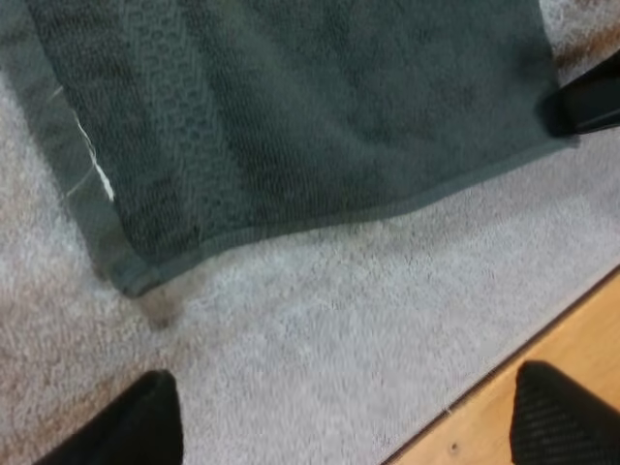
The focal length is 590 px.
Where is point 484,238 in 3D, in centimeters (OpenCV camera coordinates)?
(8.8, -0.2, 31.9)

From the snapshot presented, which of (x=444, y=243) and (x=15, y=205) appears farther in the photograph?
(x=444, y=243)

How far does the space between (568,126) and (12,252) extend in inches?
11.63

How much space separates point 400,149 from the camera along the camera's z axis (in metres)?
0.29

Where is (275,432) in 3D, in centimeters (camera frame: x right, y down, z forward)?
(-2.1, 8.5, 26.6)

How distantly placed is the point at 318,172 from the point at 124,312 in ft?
0.34

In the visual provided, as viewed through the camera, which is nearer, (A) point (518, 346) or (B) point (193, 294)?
(B) point (193, 294)

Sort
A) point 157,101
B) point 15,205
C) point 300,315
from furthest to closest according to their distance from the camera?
point 300,315 → point 157,101 → point 15,205

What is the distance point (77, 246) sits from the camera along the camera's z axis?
231 millimetres

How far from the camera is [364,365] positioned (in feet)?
0.94

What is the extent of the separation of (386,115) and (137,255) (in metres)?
0.14

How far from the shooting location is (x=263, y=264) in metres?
0.26

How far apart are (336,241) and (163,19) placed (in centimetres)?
12.1

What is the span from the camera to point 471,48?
31.5 centimetres

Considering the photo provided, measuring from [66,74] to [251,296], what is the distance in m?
0.12

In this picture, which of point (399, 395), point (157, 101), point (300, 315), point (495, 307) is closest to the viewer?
point (157, 101)

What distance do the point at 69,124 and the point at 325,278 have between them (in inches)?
4.99

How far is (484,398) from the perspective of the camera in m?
0.32

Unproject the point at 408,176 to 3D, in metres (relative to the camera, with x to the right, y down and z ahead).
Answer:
(0.043, -0.033, 0.297)

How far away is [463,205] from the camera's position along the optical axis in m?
0.31

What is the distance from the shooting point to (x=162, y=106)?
9.54 inches

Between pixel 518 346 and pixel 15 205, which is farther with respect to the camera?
pixel 518 346

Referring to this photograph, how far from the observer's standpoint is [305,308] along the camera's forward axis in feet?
0.90
